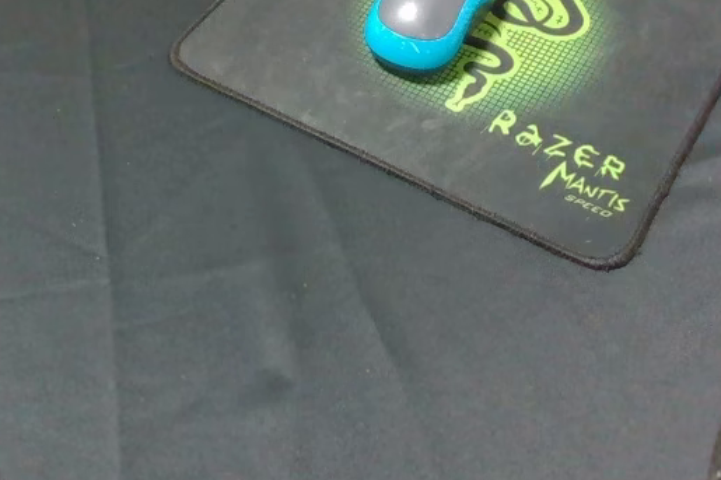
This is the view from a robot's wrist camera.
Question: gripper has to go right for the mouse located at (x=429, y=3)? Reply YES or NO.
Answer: YES

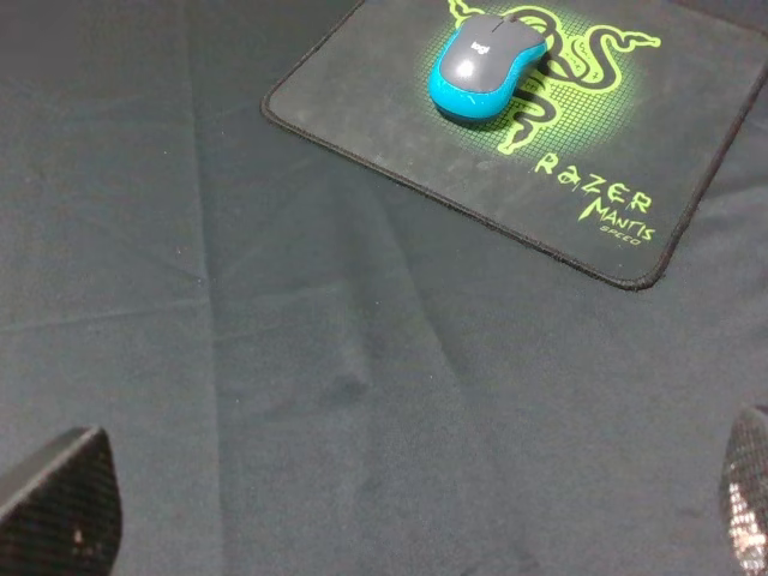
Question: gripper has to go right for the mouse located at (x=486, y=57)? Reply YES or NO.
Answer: YES

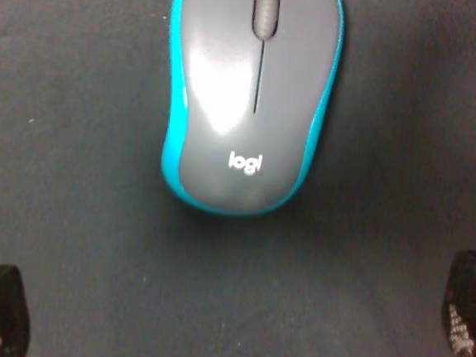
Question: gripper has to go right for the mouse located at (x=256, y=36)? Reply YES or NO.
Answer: YES

